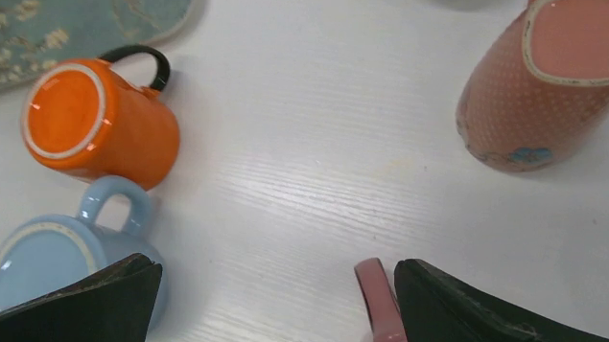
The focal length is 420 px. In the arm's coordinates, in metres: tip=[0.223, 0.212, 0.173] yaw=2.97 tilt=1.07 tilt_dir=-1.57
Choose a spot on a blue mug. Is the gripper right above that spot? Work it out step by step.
Blue mug: pixel (59, 247)
Where the gripper would land: (342, 273)
Offset right in the picture ≈ -0.172 m
Offset up in the picture ≈ 0.014 m
Picture right, in the arm's axes = (cos(yaw), sin(yaw)) = (cos(2.97), sin(2.97)) = (-0.985, 0.171)
Picture up, in the arm's axes = (-sin(yaw), cos(yaw)) = (-0.171, -0.985)
Move = offset right × picture right + offset up × picture up = -0.172 × (-0.985, 0.171) + 0.014 × (-0.171, -0.985) = (0.167, -0.043) m
New position = tip + move = (0.223, 0.212) + (0.167, -0.043) = (0.390, 0.169) m
Distance to move = √(0.167² + (-0.043)²) = 0.172 m
Lined up (within 0.02 m)? 0.172 ≥ 0.02, so no
